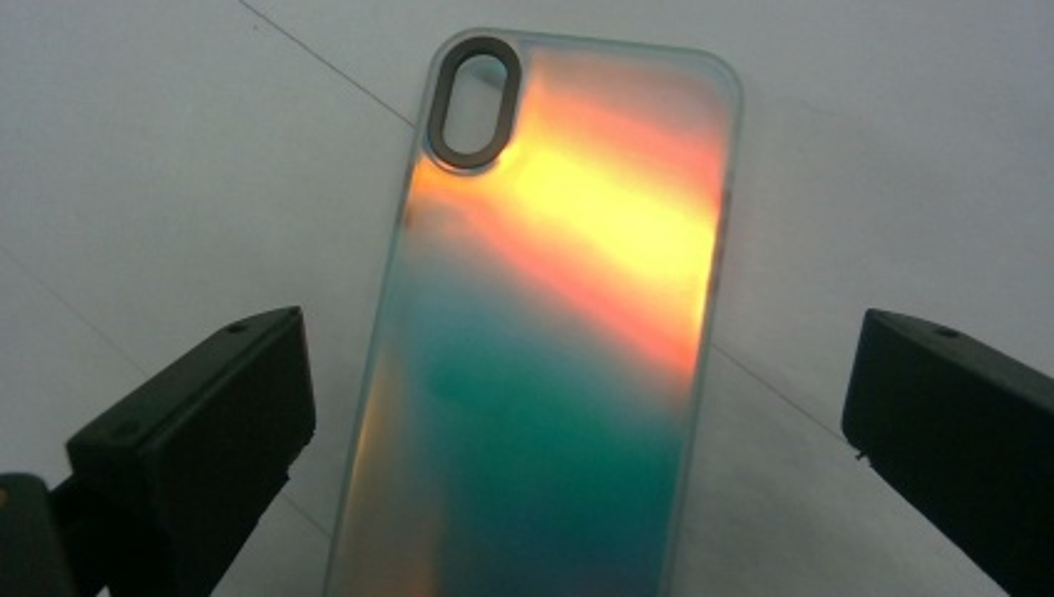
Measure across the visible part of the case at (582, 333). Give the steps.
True size ≈ 7.7 cm
Edges: (379, 302), (701, 352)
Size in the image = √((701 - 379)² + (352 - 302)²) = 326 px
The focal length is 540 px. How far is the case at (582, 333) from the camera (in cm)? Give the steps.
Depth = focal length · true size / size in the image = 540 · 7.7 / 326 = 12.8 cm
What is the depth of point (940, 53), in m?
0.13
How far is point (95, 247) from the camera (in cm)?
14.2
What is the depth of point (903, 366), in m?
0.07
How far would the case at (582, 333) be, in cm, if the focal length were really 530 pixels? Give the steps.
Depth = focal length · true size / size in the image = 530 · 7.7 / 326 = 12.5 cm
